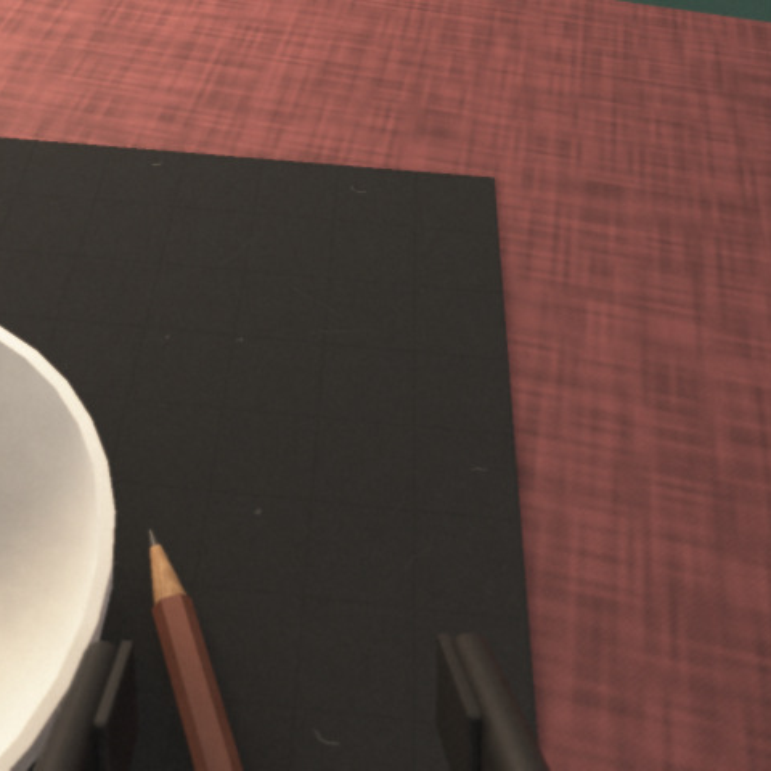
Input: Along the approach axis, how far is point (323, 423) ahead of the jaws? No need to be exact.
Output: 11 centimeters forward.
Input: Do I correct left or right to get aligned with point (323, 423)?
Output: Pretty sure it's right.
